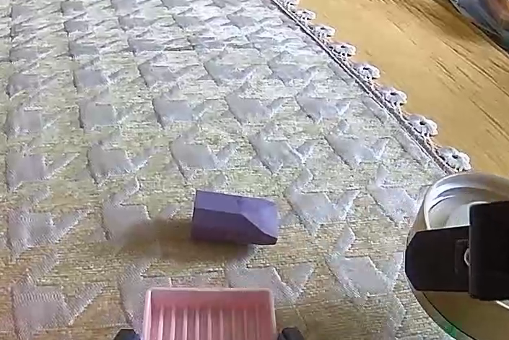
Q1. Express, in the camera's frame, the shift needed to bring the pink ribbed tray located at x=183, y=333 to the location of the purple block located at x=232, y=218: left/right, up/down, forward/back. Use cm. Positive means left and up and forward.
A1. -1.6, +2.9, +8.4

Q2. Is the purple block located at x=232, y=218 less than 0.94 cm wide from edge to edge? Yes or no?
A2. no

